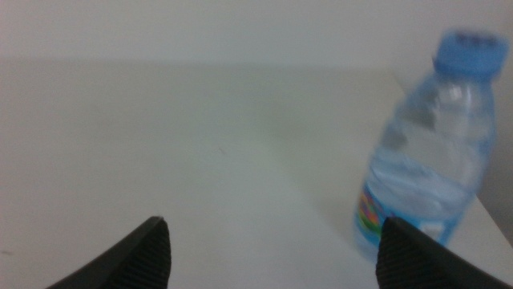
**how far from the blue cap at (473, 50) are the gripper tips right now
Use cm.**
12.1cm.

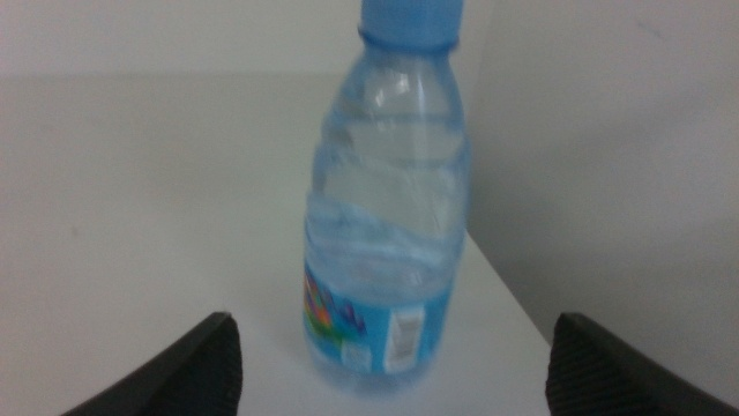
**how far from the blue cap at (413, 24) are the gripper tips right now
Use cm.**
8.8cm.

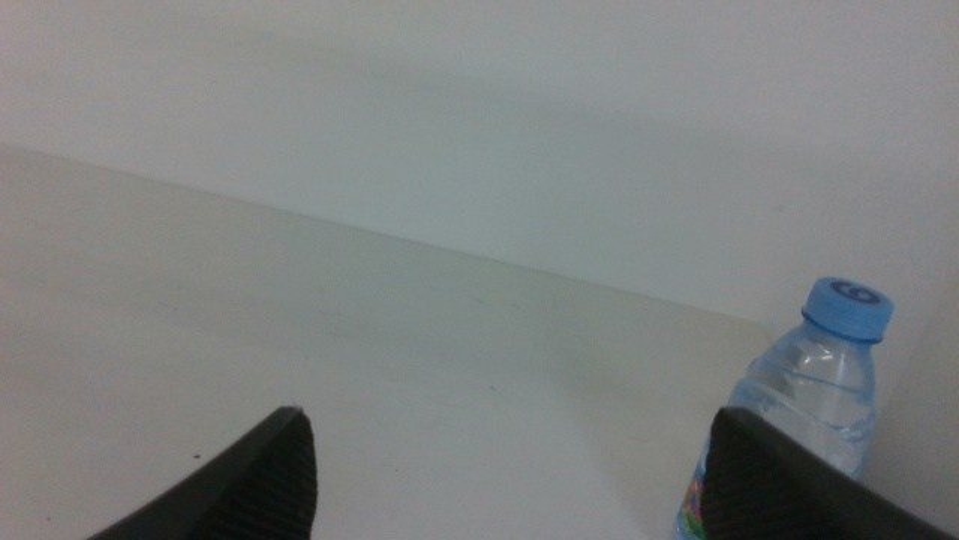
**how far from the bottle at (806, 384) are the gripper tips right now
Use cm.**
19.9cm.

